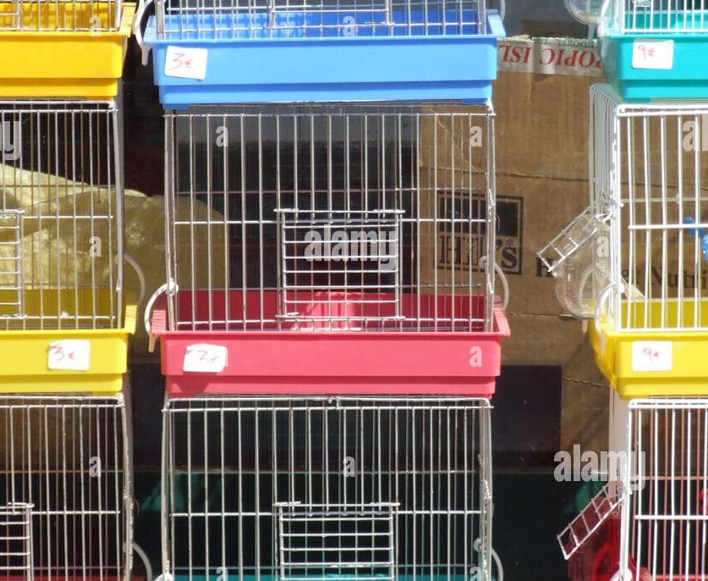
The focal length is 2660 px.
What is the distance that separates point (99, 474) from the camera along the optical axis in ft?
16.8

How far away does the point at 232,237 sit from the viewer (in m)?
5.47

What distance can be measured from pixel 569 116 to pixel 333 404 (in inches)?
32.0

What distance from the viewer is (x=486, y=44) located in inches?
181

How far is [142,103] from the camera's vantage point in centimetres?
549

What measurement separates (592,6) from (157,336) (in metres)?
1.03

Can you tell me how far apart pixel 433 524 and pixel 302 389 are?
80 centimetres

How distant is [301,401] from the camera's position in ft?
17.9

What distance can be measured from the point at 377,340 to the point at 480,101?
18.4 inches

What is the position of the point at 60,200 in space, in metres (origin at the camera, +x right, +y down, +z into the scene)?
(-0.58, -0.18, 5.26)

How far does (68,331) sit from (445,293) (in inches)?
43.8

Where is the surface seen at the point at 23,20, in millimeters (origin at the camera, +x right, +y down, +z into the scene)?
(-615, -501, 4952)

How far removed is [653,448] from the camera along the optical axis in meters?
5.43

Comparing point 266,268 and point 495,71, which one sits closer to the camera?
point 495,71

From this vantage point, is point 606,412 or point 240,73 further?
point 606,412

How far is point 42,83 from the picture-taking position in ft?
15.2

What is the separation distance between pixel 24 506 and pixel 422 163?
1.15 m

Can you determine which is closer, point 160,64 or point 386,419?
point 160,64

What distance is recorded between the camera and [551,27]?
18.1 ft

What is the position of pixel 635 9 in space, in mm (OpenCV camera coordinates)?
(488, -486, 4613)

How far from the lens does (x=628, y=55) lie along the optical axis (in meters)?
4.63
